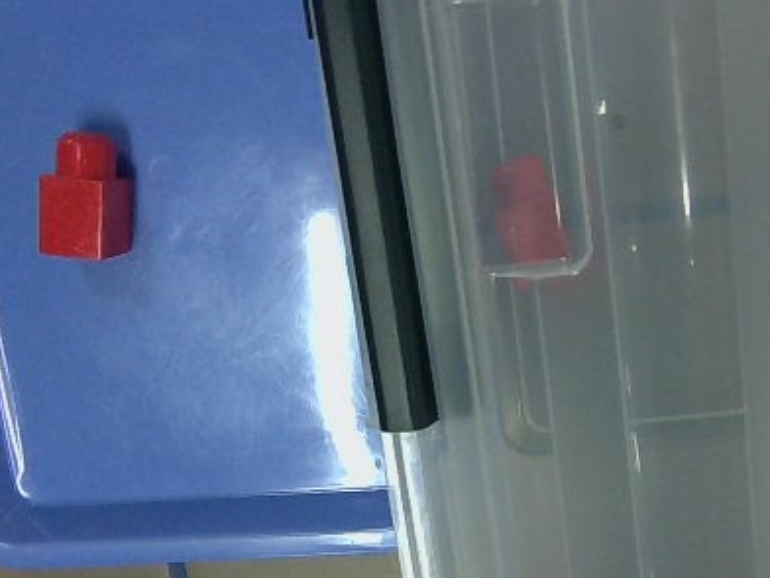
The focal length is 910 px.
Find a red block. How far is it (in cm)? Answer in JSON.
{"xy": [85, 199], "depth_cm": 42.4}
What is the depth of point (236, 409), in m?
0.47
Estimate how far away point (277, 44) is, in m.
0.43
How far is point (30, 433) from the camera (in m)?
0.48
